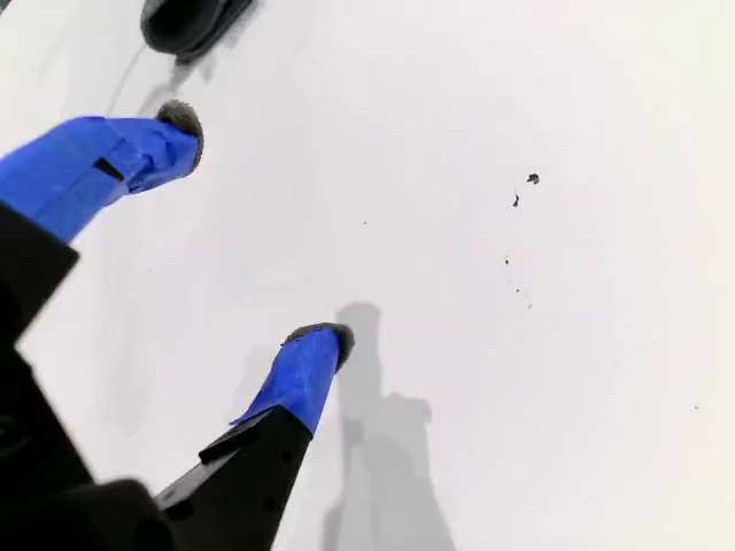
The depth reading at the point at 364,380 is 18.7 centimeters.
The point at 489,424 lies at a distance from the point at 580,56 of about 12.0 centimeters.
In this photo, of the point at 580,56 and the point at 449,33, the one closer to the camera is the point at 580,56.
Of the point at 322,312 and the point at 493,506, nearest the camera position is the point at 493,506.
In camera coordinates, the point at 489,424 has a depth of 15.9 centimeters.
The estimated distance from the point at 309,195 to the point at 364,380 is 8.0 centimeters.
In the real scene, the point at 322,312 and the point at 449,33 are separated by 11.6 centimeters, point to point.
